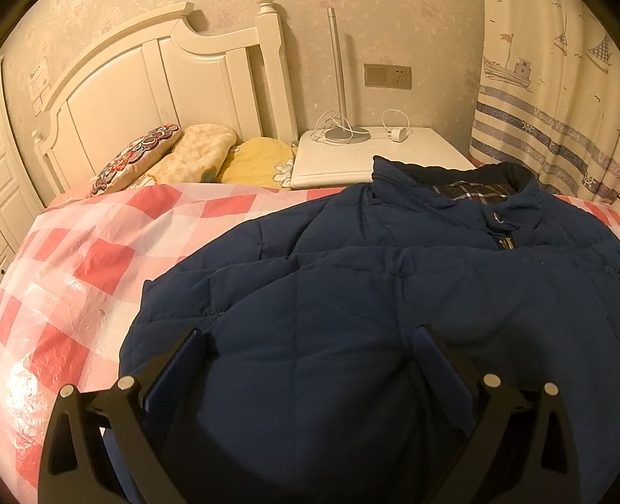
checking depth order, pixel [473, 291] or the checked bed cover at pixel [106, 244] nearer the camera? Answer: Pixel [473, 291].
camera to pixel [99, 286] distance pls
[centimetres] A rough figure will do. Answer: About 18 centimeters.
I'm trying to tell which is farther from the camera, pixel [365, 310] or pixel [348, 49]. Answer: Pixel [348, 49].
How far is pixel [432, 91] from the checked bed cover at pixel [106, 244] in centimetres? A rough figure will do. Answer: About 111 centimeters.
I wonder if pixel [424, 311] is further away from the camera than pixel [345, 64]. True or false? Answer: False.
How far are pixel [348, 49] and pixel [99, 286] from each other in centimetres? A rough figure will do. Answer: About 98 centimeters.
